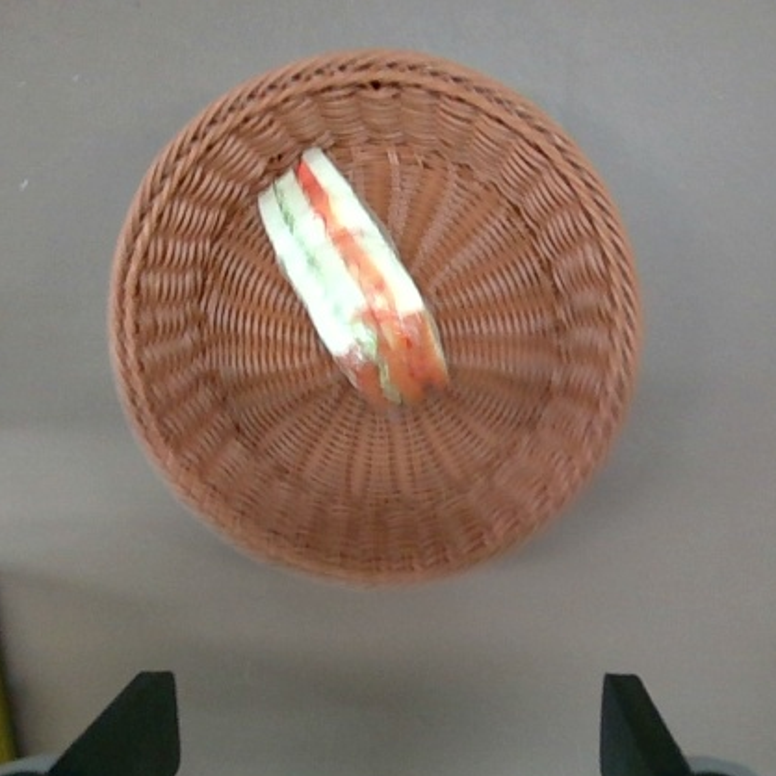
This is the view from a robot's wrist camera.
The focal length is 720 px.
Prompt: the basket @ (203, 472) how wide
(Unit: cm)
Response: Roughly 29.1 centimeters

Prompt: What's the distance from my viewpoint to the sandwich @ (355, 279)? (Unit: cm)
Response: Roughly 34.7 centimeters

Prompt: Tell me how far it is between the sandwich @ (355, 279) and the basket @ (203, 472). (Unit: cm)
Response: Roughly 16.2 centimeters

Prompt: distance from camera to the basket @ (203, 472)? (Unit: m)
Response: Roughly 0.429 meters

